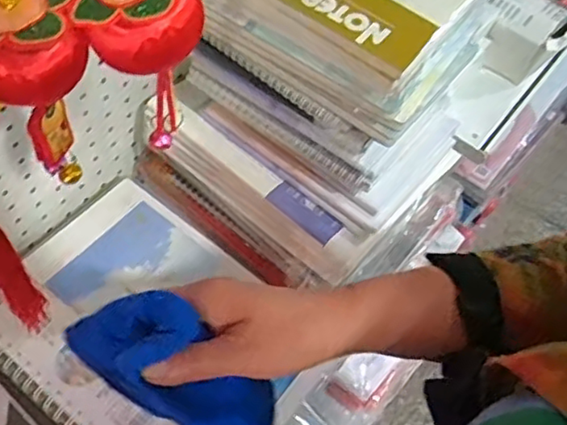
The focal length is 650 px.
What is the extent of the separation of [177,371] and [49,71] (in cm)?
18.8

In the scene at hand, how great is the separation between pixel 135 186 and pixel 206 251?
10.4 cm

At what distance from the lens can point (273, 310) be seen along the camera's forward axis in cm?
38.4

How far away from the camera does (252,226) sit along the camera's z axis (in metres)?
0.64

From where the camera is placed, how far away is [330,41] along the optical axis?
471 mm

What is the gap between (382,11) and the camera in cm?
49.2

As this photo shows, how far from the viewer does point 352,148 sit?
0.53 m

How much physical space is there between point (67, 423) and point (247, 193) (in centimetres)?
25.2

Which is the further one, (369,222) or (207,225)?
(207,225)

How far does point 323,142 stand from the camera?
54.8cm

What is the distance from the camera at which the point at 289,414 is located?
30.23 inches

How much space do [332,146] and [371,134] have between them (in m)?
0.05

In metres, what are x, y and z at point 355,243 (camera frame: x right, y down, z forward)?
(0.062, 0.027, 0.580)

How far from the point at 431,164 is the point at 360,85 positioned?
0.18 meters

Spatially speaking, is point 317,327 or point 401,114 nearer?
point 317,327

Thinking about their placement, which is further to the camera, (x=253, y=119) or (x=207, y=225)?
(x=207, y=225)

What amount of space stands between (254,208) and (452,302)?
0.26 meters

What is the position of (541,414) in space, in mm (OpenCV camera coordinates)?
(107, 84, 286)

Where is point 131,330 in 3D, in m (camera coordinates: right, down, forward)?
(-0.090, 0.069, 0.378)

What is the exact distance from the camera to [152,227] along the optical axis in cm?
65.5

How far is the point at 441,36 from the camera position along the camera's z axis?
48.4 cm

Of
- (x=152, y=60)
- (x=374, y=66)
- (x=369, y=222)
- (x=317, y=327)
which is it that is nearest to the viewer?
(x=152, y=60)

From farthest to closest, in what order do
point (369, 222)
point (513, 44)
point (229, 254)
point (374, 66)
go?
1. point (513, 44)
2. point (229, 254)
3. point (369, 222)
4. point (374, 66)
